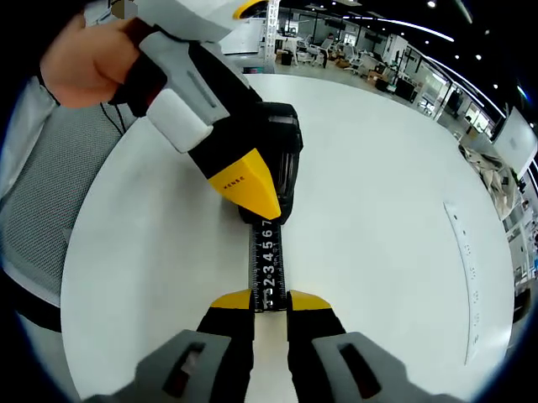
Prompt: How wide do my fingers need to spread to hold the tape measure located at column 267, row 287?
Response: Around 22 mm.

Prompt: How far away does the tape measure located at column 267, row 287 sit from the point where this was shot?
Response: Around 114 mm.

